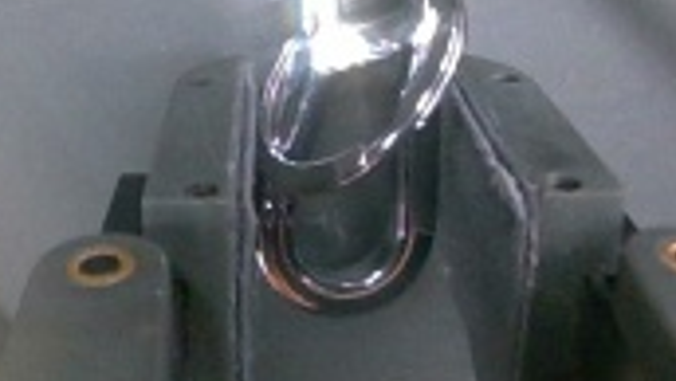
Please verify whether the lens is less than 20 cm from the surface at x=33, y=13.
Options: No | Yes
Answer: Yes
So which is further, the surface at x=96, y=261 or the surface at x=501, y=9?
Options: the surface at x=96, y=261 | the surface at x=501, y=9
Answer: the surface at x=501, y=9
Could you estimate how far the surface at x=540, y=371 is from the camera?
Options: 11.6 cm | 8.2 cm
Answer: 8.2 cm
